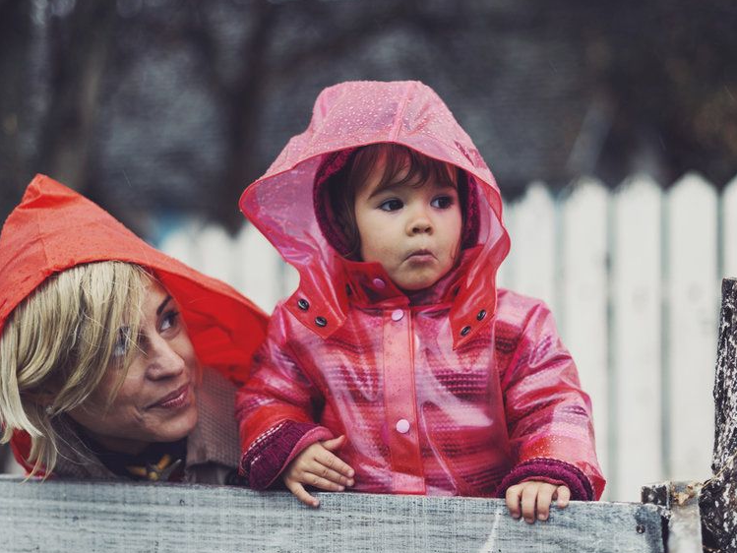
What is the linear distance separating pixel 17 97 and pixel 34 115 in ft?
6.16

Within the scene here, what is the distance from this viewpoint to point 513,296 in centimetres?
180

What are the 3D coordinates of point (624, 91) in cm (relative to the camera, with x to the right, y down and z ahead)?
(475, -345, 1616)

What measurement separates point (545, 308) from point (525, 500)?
0.51 meters

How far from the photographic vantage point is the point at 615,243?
4.71 meters

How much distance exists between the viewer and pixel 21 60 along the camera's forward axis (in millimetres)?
3507

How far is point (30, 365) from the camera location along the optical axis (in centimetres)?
159

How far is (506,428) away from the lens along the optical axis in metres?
1.74

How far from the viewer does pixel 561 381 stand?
66.5 inches

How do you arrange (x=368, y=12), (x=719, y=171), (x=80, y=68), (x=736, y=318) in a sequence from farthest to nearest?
(x=719, y=171) → (x=368, y=12) → (x=80, y=68) → (x=736, y=318)

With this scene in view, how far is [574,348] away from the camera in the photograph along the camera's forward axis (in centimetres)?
472

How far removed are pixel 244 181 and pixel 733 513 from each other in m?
7.64

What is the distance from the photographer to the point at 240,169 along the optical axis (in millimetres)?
8572

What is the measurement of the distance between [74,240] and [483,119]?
13.8 meters

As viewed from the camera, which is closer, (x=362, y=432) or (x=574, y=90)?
(x=362, y=432)

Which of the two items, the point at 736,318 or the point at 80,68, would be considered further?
the point at 80,68

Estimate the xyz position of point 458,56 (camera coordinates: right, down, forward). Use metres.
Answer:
(0.82, -2.01, 7.94)

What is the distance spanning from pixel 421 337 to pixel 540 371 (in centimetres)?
24

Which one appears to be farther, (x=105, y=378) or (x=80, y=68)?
(x=80, y=68)

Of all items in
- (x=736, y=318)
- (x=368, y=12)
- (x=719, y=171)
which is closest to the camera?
(x=736, y=318)

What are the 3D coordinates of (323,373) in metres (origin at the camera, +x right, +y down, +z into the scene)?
(-0.09, 0.20, 1.76)

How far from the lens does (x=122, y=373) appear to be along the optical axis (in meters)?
1.66

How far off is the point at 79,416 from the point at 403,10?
6.26 meters
